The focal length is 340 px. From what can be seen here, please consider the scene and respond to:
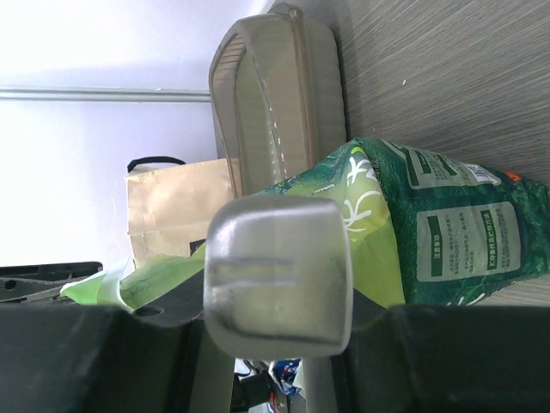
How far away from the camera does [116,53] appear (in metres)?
0.748

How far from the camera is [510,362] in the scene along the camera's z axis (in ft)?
0.101

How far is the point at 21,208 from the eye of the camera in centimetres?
85.6

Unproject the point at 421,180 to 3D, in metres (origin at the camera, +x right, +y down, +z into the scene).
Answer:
(0.092, -0.016, 0.212)

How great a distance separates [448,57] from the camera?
283 mm

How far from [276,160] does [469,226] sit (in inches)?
17.11

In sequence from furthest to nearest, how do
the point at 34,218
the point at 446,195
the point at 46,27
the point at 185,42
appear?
1. the point at 34,218
2. the point at 185,42
3. the point at 46,27
4. the point at 446,195

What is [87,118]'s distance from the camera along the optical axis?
3.021 ft

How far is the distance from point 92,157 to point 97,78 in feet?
0.684

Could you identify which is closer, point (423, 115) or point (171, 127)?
point (423, 115)

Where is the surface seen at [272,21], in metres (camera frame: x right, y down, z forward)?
(-0.004, -0.208, 0.377)

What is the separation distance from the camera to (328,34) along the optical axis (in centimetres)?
39.9

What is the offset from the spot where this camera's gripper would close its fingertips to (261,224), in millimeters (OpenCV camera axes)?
(0, -15, -90)

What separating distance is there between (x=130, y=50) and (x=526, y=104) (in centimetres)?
76.5

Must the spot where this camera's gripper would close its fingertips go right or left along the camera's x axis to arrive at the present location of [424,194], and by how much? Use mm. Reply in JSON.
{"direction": "right", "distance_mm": 94}

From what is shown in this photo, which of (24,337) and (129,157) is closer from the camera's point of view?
(24,337)

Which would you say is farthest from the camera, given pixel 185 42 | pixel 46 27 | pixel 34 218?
pixel 34 218

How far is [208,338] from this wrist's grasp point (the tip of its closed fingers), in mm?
85

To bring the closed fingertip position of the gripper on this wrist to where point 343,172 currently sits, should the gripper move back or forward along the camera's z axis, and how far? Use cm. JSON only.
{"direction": "forward", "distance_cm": 5.3}

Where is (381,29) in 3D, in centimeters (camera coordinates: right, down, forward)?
(11.0, -18.4, 34.9)

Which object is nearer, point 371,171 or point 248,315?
point 248,315

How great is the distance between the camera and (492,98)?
0.830 ft

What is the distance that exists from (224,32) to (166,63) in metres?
0.195

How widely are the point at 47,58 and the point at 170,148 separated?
0.364 metres

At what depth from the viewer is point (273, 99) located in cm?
37.3

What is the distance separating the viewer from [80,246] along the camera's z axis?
90.6cm

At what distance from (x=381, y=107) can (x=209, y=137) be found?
773 millimetres
